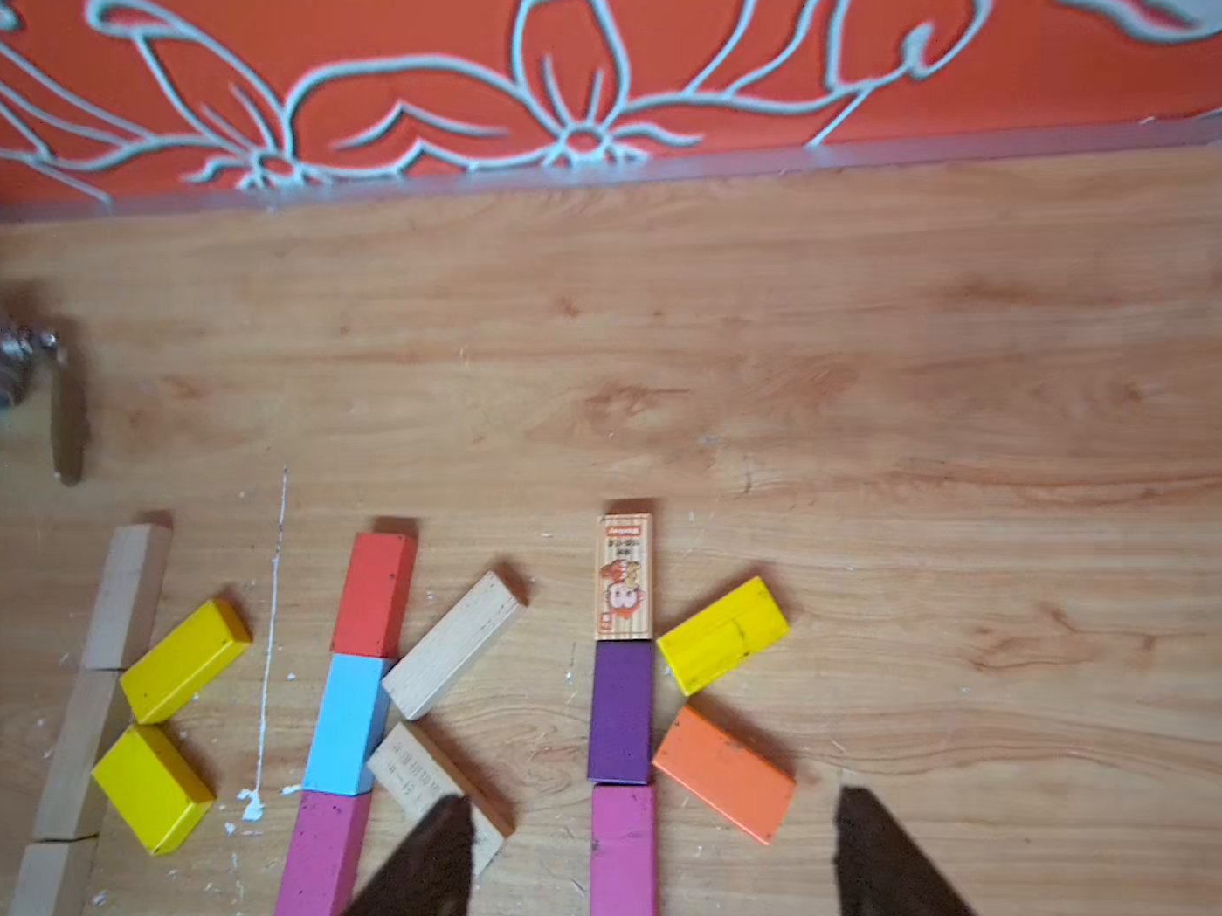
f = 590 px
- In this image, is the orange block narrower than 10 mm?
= No
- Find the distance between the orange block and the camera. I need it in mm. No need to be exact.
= 273
